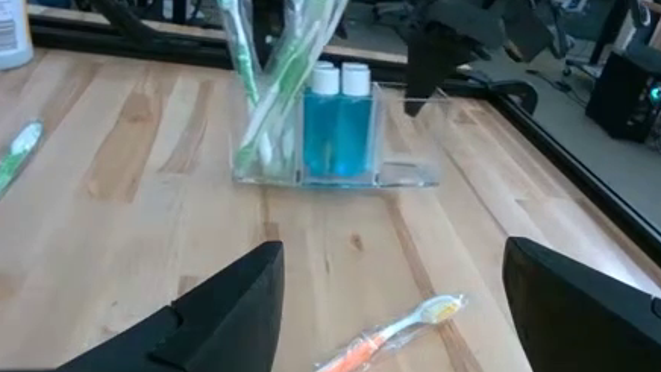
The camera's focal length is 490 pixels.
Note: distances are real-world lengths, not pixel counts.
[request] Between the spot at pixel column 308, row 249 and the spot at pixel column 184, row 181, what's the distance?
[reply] 13.0 centimetres
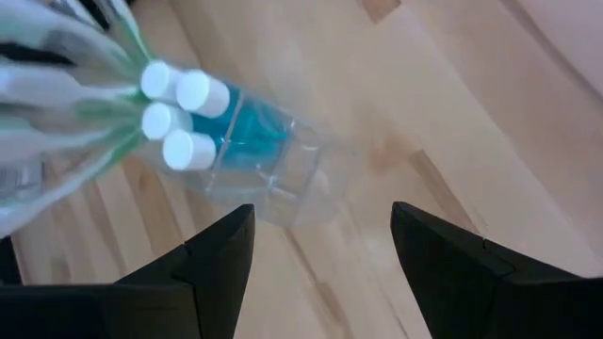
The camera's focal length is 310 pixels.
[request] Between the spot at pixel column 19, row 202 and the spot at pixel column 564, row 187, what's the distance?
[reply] 29.0 centimetres
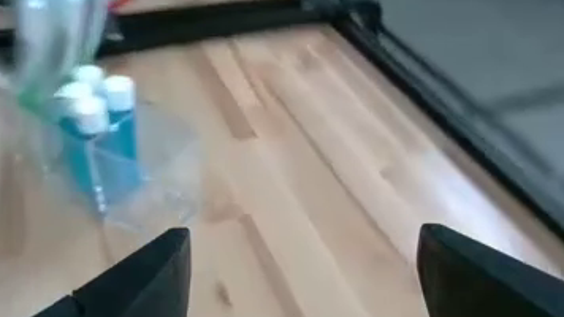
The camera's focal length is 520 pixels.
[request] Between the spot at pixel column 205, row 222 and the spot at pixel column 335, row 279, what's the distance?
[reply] 11.6 centimetres
